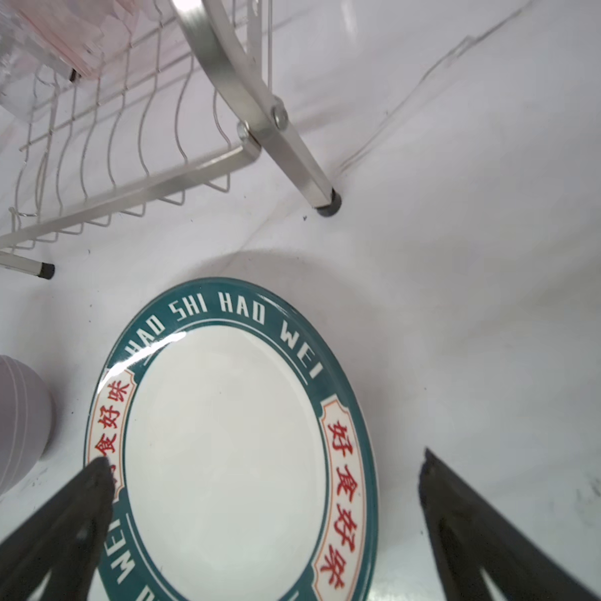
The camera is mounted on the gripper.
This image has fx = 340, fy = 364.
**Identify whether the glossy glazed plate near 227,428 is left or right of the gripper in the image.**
left

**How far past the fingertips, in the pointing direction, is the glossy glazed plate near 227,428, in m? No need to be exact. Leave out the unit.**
0.09

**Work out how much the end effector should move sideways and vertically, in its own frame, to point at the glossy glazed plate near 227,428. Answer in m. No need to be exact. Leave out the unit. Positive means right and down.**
[-0.02, 0.08]

